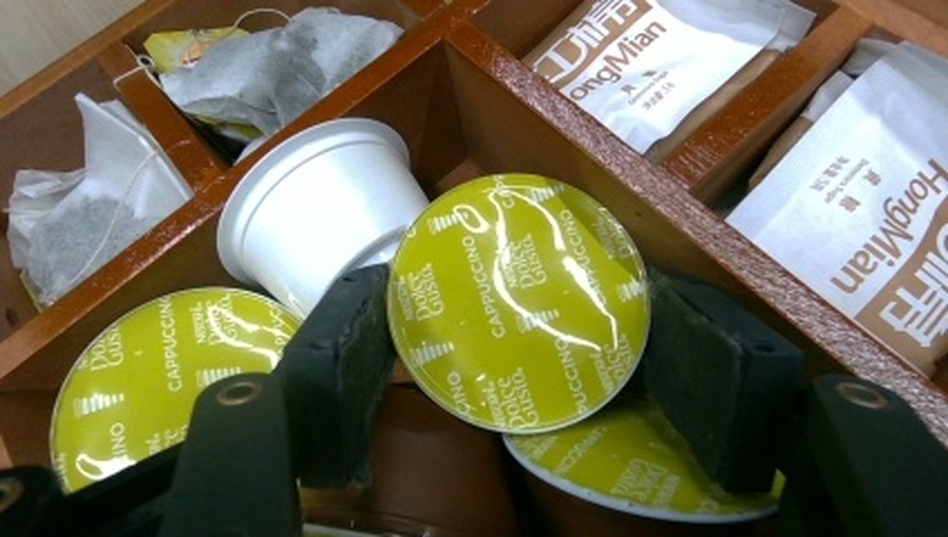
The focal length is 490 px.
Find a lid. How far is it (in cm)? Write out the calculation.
Location: (517, 296)
Edge pixels: (390, 303), (647, 303)
Apparent span = 647 - 390 = 257 px
Real span ≈ 4.4 cm
Distance = focal length × real span / apparent span = 490 × 4.4 / 257 = 8.4 cm
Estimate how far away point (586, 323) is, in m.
0.080
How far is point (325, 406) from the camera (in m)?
0.065
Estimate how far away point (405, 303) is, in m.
0.085
